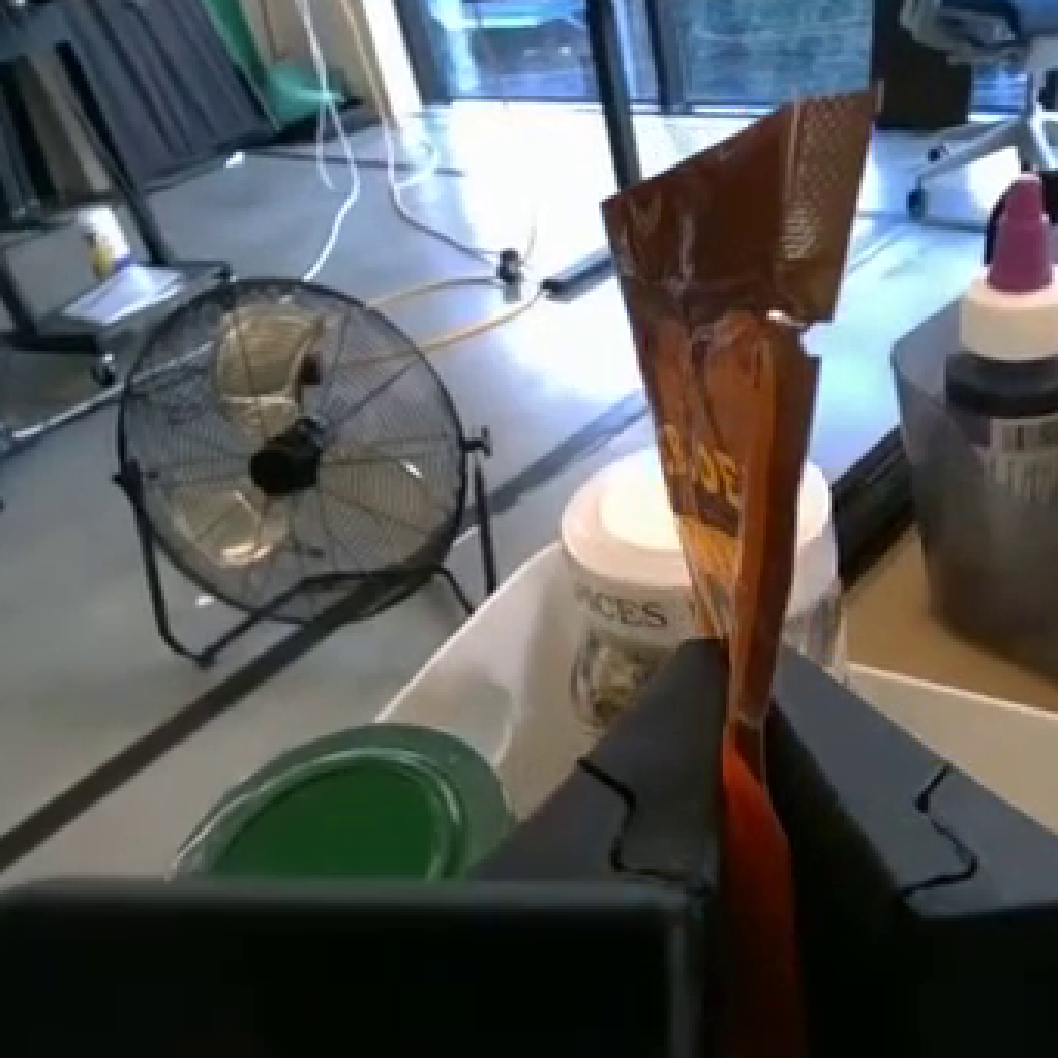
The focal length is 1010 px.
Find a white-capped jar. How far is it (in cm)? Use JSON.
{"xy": [659, 575], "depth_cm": 15.1}
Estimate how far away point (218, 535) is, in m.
1.564
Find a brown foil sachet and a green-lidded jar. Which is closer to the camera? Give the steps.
Brown foil sachet: pixel (724, 311), depth ≈ 8.5 cm
Green-lidded jar: pixel (355, 811), depth ≈ 12.2 cm
Depths: 8.5 < 12.2
Closer: brown foil sachet
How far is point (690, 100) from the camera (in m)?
3.884
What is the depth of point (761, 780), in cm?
8.5
